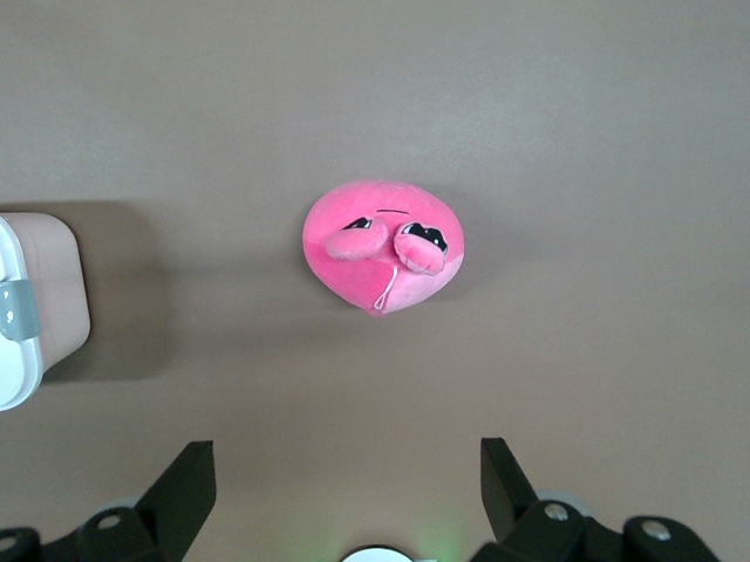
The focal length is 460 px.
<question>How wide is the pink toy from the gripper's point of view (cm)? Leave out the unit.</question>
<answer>16.1</answer>
